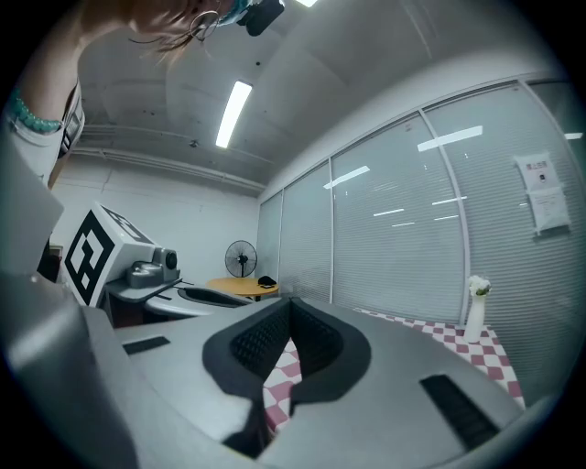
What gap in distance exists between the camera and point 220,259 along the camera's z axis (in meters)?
2.653

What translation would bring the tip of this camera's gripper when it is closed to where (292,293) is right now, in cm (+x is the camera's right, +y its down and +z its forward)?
(-1.3, 78.9, 165.4)

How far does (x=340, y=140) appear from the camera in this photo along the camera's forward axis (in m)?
1.415

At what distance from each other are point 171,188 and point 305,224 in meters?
2.979

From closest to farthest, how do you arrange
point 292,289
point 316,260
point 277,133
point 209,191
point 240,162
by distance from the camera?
point 316,260 → point 292,289 → point 277,133 → point 209,191 → point 240,162

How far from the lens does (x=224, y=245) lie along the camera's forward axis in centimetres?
274.1

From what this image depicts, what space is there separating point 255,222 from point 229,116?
2.178m

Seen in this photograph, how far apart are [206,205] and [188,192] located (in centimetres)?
51.4

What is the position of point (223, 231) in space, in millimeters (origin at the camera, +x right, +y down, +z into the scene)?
(-1512, 6, 2785)

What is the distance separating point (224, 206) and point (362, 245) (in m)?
2.853

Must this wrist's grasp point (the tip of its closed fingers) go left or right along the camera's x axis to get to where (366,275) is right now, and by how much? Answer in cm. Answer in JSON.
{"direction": "right", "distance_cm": 60.5}

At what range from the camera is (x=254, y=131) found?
238.3 centimetres

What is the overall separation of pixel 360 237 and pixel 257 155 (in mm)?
3017

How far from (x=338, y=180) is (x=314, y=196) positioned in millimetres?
374

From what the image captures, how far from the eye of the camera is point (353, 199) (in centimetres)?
123.2

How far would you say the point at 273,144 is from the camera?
8.856ft

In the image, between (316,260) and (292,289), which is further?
(292,289)

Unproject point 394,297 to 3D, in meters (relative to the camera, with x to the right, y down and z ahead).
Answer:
(0.729, 0.483, 0.819)

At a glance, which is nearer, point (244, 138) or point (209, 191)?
point (244, 138)

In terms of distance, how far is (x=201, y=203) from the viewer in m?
2.642

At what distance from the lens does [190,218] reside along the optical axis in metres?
2.488

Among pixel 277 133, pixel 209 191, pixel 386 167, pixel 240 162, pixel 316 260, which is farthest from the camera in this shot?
pixel 240 162

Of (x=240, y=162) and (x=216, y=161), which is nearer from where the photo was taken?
(x=216, y=161)

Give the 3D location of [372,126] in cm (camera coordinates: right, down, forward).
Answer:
(78.3, -104.5, 107.8)

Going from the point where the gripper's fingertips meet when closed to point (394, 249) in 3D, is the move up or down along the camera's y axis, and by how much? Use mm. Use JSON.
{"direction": "down", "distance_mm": 85}

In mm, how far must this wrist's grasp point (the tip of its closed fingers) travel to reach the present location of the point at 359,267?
1173

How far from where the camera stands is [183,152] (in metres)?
2.512
